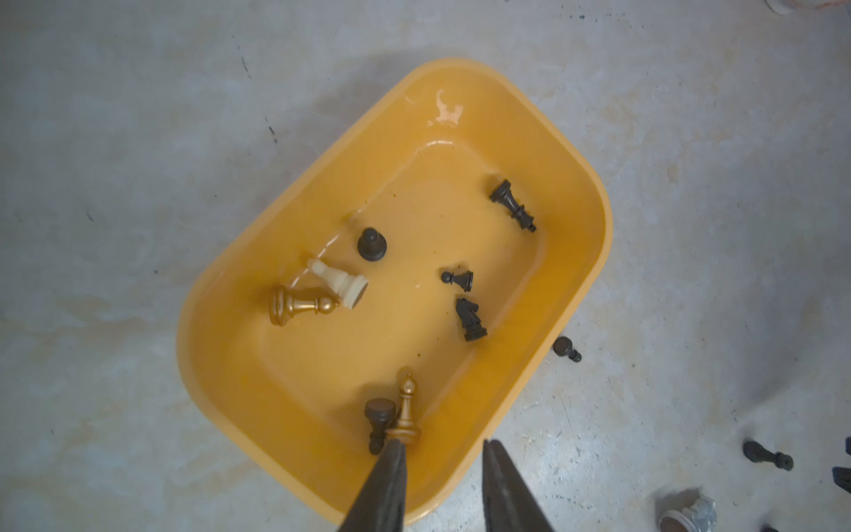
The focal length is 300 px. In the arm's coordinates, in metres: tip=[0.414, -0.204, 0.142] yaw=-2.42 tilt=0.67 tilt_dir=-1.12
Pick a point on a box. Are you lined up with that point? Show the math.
Box: pixel (571, 194)
Spot straight below the gripper: (396, 381)
Error right in the picture: about 0.116 m
Error up in the picture: about 0.122 m
Picture right, in the arm's axes = (cos(yaw), sin(yaw)) = (cos(-2.42), sin(-2.42)) = (-0.751, -0.661)
Picture up, in the arm's axes = (-sin(yaw), cos(yaw)) = (0.661, -0.751)
Move = error right * picture right + error up * picture up = 0.116 * (-0.751, -0.661) + 0.122 * (0.661, -0.751) = (-0.006, -0.168) m
Target = tip + move = (0.414, -0.204) + (-0.006, -0.168) = (0.408, -0.372) m
Distance to move = sqrt((-0.006)^2 + (-0.168)^2) = 0.168 m
Lined up (within 0.02 m)? 0.168 >= 0.02, so no
